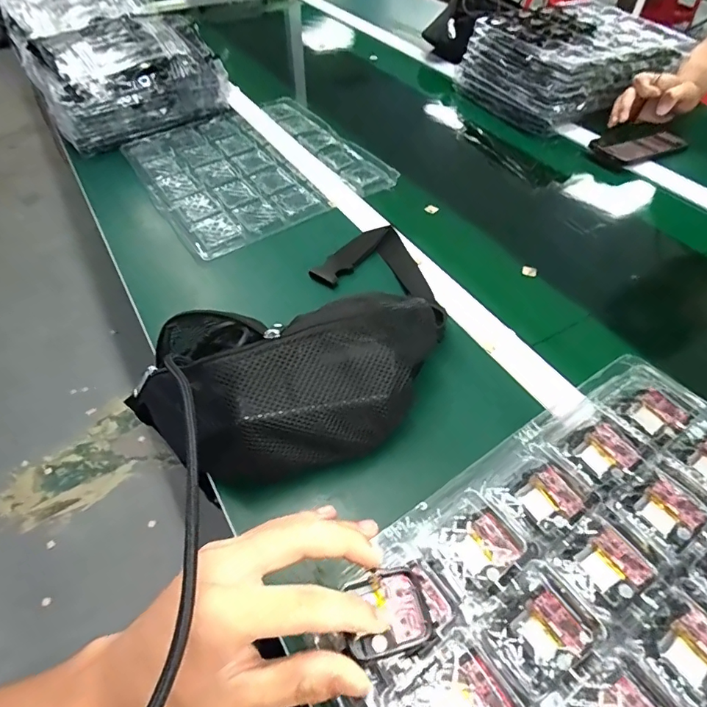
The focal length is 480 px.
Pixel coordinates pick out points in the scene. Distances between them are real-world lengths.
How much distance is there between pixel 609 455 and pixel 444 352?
0.21 m

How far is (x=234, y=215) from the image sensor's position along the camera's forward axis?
651 millimetres

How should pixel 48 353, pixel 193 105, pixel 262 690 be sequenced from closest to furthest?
pixel 262 690, pixel 193 105, pixel 48 353

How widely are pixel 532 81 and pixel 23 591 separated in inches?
57.00

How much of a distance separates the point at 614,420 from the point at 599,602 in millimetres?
123

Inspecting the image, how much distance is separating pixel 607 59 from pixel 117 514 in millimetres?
1352

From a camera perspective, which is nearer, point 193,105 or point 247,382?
point 247,382

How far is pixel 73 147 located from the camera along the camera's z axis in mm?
765

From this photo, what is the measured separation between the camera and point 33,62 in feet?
2.51

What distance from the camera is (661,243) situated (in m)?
1.20

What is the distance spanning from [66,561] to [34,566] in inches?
2.39

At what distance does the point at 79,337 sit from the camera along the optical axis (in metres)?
1.43

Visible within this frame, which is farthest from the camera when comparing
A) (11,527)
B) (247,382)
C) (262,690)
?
(11,527)

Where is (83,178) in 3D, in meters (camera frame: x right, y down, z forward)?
(-0.456, -0.296, 0.804)

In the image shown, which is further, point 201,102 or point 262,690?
point 201,102

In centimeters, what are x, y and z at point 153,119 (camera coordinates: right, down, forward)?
(-32.9, -38.5, 78.3)

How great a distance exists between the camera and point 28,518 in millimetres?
1104

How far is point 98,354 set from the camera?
144.0 cm

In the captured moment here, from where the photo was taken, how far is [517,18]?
0.87m

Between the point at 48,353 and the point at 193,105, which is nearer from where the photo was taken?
the point at 193,105

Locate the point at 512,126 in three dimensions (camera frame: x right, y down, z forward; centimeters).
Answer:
(29.2, -41.6, 87.4)

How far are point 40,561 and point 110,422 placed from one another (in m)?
0.34

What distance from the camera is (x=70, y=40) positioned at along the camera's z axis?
77.1cm
